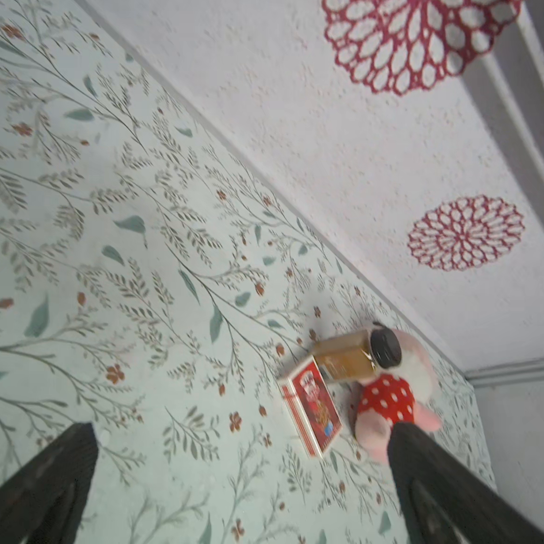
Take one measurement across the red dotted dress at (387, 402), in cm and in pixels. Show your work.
True size ≈ 5.6 cm
Opposite edges: (383, 417), (397, 377)
Apparent size = √((397 − 383)² + (417 − 377)²) = 42 px
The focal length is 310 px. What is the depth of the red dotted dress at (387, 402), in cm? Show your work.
Distance = focal length × true size ÷ apparent size = 310 × 5.6 ÷ 42 = 41.3 cm
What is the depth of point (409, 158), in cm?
47.7
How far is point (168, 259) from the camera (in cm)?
32.9
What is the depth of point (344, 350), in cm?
37.2
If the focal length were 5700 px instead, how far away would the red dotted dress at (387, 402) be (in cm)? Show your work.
Distance = focal length × true size ÷ apparent size = 5700 × 5.6 ÷ 42 = 760.0 cm
